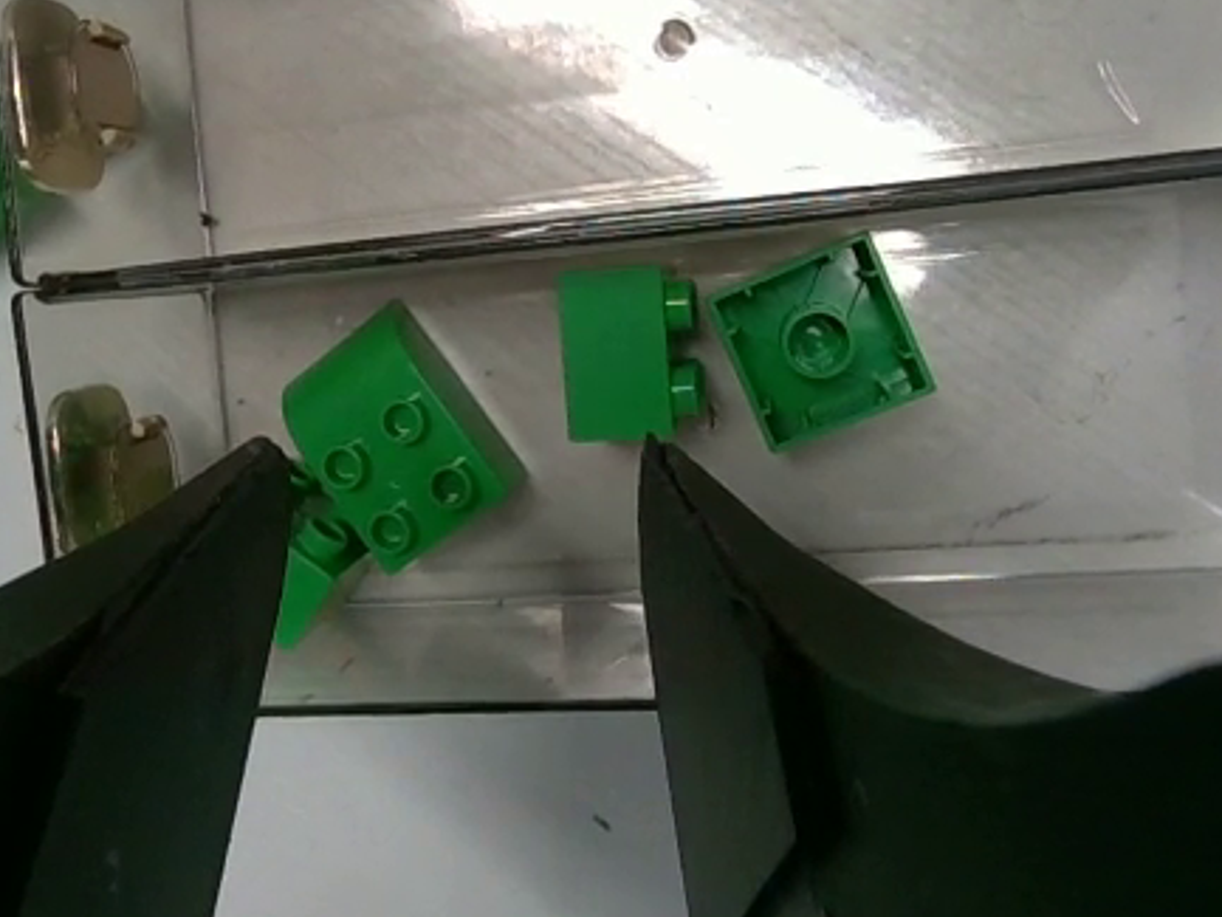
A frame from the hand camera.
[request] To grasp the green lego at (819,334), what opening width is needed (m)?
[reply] 0.032 m
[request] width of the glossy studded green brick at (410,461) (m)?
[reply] 0.035 m
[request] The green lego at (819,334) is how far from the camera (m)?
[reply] 0.207 m
